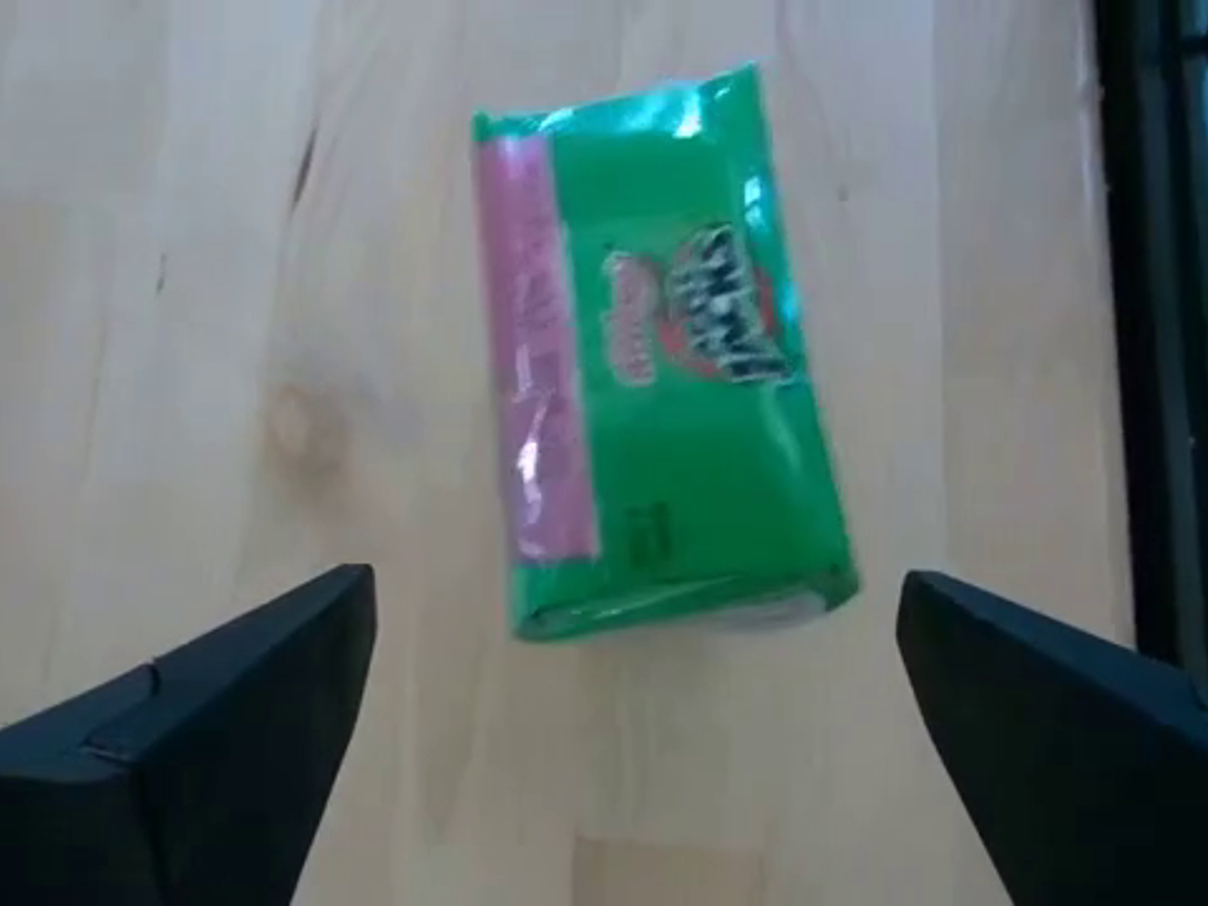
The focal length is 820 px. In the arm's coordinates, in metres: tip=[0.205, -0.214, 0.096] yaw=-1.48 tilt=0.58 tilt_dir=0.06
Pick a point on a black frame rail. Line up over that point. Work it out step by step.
Black frame rail: pixel (1156, 328)
Where the gripper would land: (633, 603)
Error right in the picture ~ 0.158 m
Error up in the picture ~ 0.081 m
Picture right, in the arm's axes = (cos(yaw), sin(yaw)) = (cos(-1.48), sin(-1.48)) = (0.091, -0.996)
Picture up, in the arm's axes = (-sin(yaw), cos(yaw)) = (0.996, 0.091)
Move = error right * picture right + error up * picture up = 0.158 * (0.091, -0.996) + 0.081 * (0.996, 0.091) = (0.095, -0.150) m
Goal = tip + move = (0.205, -0.214) + (0.095, -0.150) = (0.300, -0.364) m
Distance to move = sqrt(0.095**2 + (-0.150)**2) = 0.178 m
Lined up before the move (within 0.02 m)? 0.178 >= 0.02, so no
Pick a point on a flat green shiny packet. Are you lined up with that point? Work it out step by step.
Flat green shiny packet: pixel (663, 351)
Where the gripper would land: (633, 603)
Error right in the picture ~ 0.003 m
Error up in the picture ~ 0.028 m
Picture right, in the arm's axes = (cos(yaw), sin(yaw)) = (cos(-1.48), sin(-1.48)) = (0.091, -0.996)
Picture up, in the arm's axes = (-sin(yaw), cos(yaw)) = (0.996, 0.091)
Move = error right * picture right + error up * picture up = 0.003 * (0.091, -0.996) + 0.028 * (0.996, 0.091) = (0.028, 0.000) m
Goal = tip + move = (0.205, -0.214) + (0.028, 0.000) = (0.233, -0.214) m
Distance to move = sqrt(0.028**2 + 0.000**2) = 0.028 m
Lined up (within 0.02 m)? 0.028 >= 0.02, so no
